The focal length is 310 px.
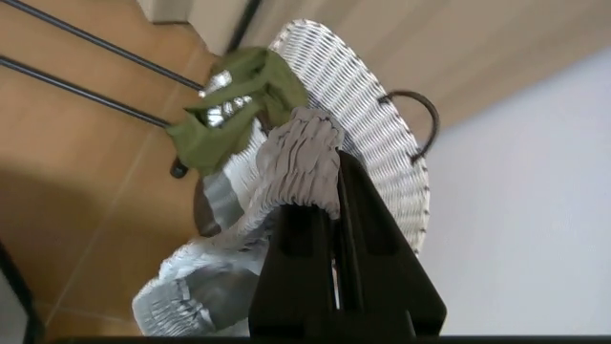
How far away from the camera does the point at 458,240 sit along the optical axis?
850mm

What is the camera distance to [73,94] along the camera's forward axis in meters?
0.710

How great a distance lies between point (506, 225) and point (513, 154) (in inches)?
7.66

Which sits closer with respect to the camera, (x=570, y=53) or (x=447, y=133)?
(x=570, y=53)

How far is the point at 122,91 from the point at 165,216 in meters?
0.328

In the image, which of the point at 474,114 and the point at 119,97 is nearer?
the point at 119,97

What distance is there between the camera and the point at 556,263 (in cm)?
63.8

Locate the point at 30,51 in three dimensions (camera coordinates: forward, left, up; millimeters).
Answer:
(689, 604, 269)

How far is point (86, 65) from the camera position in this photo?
74.0cm

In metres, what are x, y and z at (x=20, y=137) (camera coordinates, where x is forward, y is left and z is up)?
(0.640, 0.581, 0.071)

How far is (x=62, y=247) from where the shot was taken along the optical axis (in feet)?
2.119

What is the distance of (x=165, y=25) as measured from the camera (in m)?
0.871

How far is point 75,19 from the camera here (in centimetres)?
75.5

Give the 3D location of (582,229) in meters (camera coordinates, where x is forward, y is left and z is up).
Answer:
(0.622, -0.570, -0.118)

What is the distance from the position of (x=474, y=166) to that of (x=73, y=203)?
1.029 metres

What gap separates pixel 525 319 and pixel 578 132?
17.15 inches

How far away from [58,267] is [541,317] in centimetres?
99.6

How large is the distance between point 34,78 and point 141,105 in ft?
0.702

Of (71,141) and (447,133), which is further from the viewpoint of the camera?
(447,133)

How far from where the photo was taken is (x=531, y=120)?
0.807 meters

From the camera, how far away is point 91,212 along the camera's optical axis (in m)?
0.672
